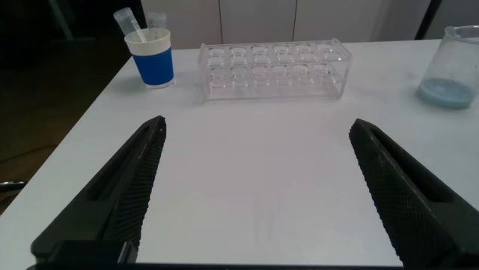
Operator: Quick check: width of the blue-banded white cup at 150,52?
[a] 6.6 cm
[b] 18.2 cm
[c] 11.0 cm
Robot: a
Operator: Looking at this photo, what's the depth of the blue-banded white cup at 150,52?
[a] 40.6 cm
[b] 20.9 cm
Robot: a
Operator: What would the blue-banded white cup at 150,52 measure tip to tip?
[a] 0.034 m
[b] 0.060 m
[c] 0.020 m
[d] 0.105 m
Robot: d
